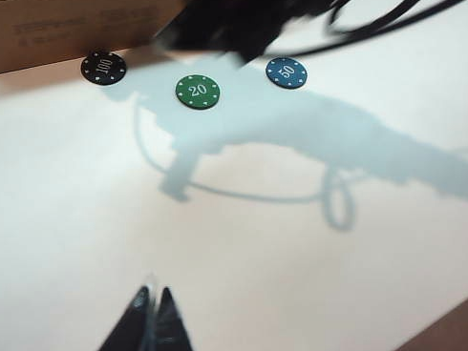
width of the black chip seen at (103, 68) in m? Roughly is fine. Answer in a sentence. -> It's about 0.04 m across.
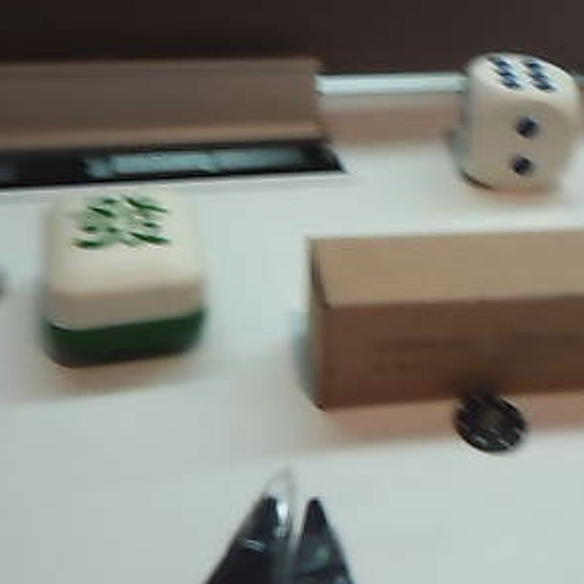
width of the dice seen at (519, 128) in m? Roughly is fine. Answer in a sentence. -> It's about 0.09 m across.
